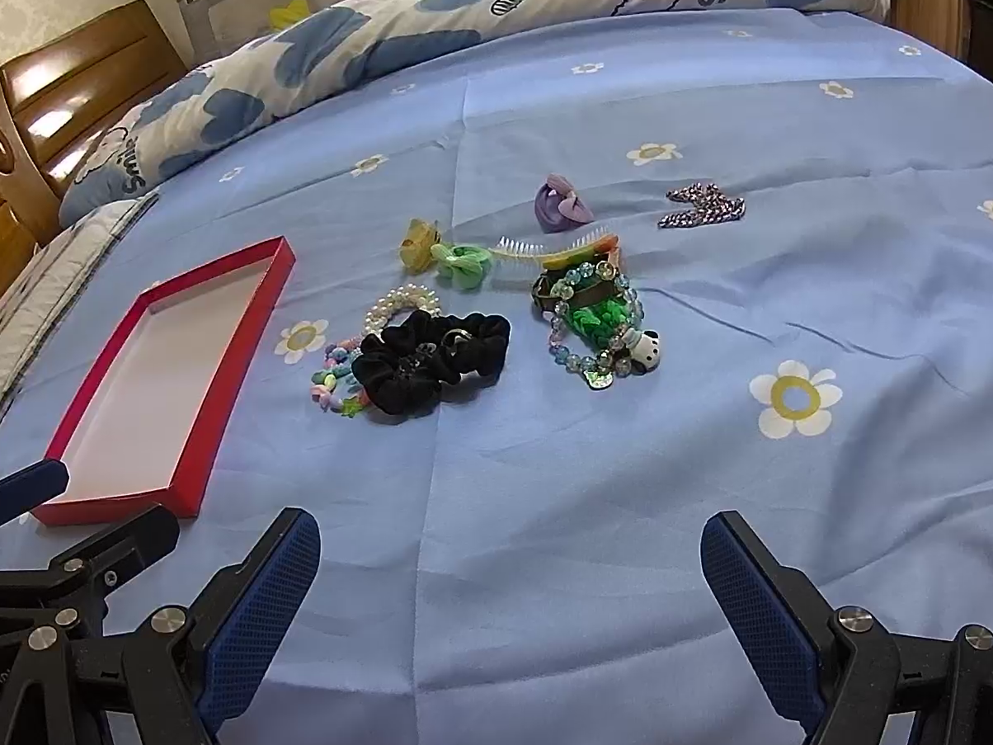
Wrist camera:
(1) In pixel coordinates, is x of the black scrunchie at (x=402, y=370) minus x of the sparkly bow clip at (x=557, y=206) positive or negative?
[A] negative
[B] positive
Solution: A
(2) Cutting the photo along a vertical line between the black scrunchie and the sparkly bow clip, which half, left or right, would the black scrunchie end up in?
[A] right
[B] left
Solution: B
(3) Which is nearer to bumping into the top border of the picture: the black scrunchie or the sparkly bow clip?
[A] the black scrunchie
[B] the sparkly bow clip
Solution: B
